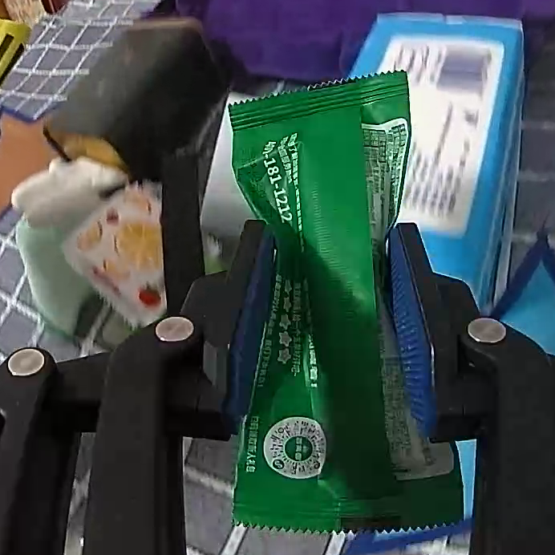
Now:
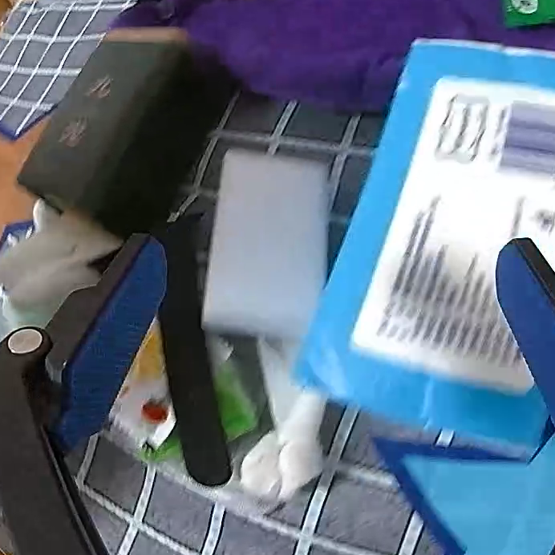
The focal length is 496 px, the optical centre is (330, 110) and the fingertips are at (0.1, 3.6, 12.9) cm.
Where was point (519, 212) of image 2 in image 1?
[450, 114]
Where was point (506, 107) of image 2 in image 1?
[442, 49]
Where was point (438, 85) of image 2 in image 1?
[392, 39]
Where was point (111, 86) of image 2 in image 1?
[134, 58]
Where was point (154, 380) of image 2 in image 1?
[153, 271]
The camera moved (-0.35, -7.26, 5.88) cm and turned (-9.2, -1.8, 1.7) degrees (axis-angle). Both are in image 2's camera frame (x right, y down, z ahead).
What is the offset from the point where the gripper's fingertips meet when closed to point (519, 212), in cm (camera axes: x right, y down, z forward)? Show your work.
Same point in image 1: (450, 114)
Lens distortion: significant, but it mostly cancels in the depth
Corrected for the turn = (450, 114) rotated by (9.2, 1.8, -1.7) degrees = (467, 30)
Disparity in y = 30 - 212 = -182 px
Pixels from centre = 30 - 110 = -80 px
Depth = (focal length · move down - pixels from centre · move ahead) / disparity = (496 · (-7.26) - (-80) · 5.88) / (-182) = (-3600.96 - (-470.4)) / (-182) = -3130.56 / (-182) = 17.2 cm
Right of the camera ≈ 7.0 cm
Down from the camera ≈ 3.8 cm
From the fingertips = (right, down, depth) - fingertips = (7.0, 3.8, 17.2) - (0.1, 3.6, 12.9) = (6.9, 0.2, 4.3) cm
Between the fingers? no
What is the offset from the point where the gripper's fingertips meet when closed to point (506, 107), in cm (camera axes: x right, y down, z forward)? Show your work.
Same point in image 1: (442, 49)
Lens distortion: small
Corrected for the turn = (442, 49) rotated by (9.2, 1.8, -1.7) degrees = (460, -39)
Disparity in y = -39 - 107 = -146 px
Pixels from centre = -39 - 110 = -149 px
Depth = (focal length · move down - pixels from centre · move ahead) / disparity = (496 · (-7.26) - (-149) · 5.88) / (-146) = (-3600.96 - (-876.12)) / (-146) = -2724.84 / (-146) = 18.7 cm
Right of the camera ≈ 6.9 cm
Down from the camera ≈ -0.1 cm
From the fingertips = (right, down, depth) - fingertips = (6.9, -0.1, 18.7) - (0.1, 3.6, 12.9) = (6.8, -3.7, 5.8) cm
Between the fingers? no
